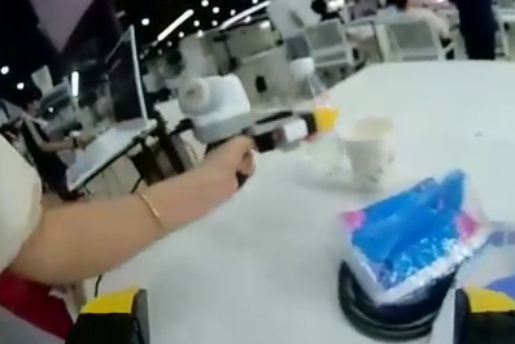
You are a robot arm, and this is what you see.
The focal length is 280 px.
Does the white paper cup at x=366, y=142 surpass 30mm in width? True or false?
true
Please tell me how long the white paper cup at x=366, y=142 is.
93mm
